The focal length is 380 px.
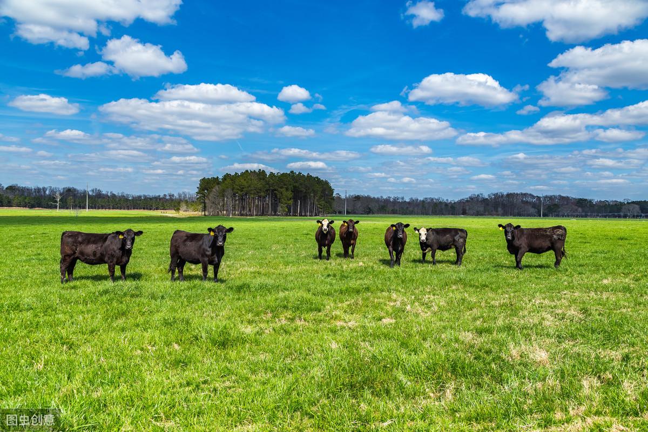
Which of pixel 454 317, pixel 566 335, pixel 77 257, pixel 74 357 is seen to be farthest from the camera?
pixel 77 257

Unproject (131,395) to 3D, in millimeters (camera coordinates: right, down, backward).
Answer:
(-2284, 2124, -4551)

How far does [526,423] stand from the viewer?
402cm

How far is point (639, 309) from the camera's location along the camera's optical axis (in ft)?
27.9

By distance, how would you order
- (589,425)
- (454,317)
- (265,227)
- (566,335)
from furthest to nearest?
(265,227), (454,317), (566,335), (589,425)

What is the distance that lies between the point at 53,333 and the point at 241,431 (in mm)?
4673

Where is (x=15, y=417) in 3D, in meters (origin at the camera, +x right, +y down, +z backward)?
(-3.18, 2.08, -3.96)

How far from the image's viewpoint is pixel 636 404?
4.26m

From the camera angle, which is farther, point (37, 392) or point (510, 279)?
point (510, 279)

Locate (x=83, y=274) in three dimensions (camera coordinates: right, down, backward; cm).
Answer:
(-808, 197, -1291)

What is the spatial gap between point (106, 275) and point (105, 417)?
33.4 ft

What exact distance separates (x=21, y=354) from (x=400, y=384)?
218 inches

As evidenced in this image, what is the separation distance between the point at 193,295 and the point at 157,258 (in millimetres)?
8315

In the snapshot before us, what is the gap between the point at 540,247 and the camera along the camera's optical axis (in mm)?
15633

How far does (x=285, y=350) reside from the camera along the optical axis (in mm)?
6047

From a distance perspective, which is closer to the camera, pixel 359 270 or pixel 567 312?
pixel 567 312

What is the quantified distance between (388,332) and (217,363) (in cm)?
301

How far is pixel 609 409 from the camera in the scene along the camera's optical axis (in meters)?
4.21

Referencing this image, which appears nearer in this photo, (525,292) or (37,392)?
(37,392)

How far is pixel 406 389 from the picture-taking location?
477 centimetres

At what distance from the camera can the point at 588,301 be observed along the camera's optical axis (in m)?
9.37

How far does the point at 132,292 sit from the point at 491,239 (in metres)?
26.2

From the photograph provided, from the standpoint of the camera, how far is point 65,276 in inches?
457
